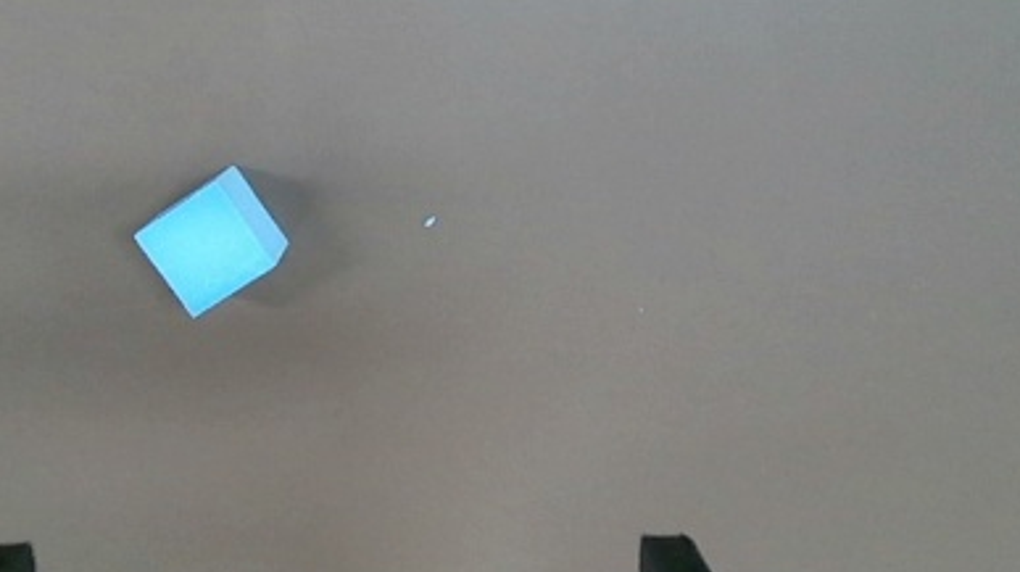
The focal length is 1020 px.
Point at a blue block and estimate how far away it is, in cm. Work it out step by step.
Position in the image: (217, 241)
Endpoints: (164, 277), (264, 208)
Span in the image = √((264 - 164)² + (277 - 208)²) = 121 px
Actual span ≈ 7.0 cm
Depth = focal length · actual span / span in the image = 1020 · 7.0 / 121 = 59.0 cm
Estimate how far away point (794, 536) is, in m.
0.673
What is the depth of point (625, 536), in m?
0.675
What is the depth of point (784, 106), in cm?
62.6
